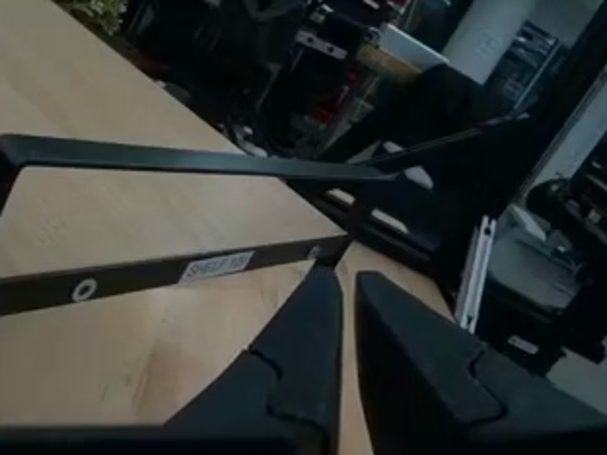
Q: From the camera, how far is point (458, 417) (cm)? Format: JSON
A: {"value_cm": 6.1}
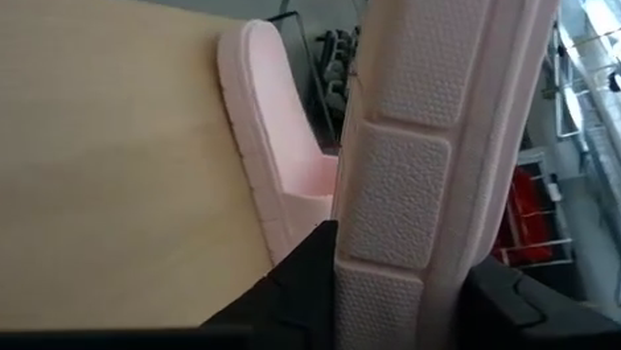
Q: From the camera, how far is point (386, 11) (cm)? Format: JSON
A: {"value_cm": 7.2}
